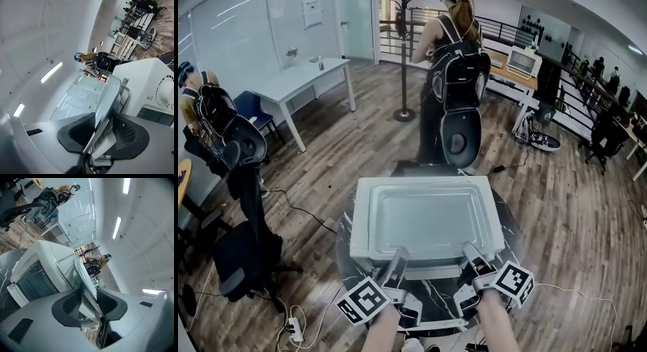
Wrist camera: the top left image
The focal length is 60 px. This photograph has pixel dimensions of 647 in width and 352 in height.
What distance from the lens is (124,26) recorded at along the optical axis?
1.67 meters

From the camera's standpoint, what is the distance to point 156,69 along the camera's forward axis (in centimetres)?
4.9

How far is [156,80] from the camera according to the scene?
0.172 ft

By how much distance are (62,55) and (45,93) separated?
7.248ft

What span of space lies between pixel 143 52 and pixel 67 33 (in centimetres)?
343.2

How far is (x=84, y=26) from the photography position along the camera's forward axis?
2163 mm

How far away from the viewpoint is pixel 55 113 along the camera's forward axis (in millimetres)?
2744

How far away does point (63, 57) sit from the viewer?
3.52 m

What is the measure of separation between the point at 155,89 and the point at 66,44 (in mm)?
3970

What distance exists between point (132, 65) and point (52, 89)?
3.76 metres

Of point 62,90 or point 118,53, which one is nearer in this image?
point 118,53

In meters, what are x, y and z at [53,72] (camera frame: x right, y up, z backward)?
(-1.405, 0.577, -2.517)

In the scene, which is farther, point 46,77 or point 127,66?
point 46,77

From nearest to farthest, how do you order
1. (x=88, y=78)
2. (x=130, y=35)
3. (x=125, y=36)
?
1. (x=125, y=36)
2. (x=130, y=35)
3. (x=88, y=78)

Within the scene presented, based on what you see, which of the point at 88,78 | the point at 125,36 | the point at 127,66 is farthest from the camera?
the point at 88,78

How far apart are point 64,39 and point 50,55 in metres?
1.03

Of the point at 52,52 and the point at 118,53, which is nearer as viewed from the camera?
the point at 118,53

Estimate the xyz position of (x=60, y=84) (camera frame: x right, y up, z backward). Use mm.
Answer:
(-1577, 146, -3720)

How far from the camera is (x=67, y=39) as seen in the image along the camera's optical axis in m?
2.85

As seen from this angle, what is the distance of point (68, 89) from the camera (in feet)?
11.62

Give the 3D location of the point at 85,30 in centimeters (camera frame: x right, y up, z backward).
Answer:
(-23.1, 251.7, -231.5)

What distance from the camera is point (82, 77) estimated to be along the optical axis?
4169 millimetres

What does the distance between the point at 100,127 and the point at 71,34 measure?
374.5 cm
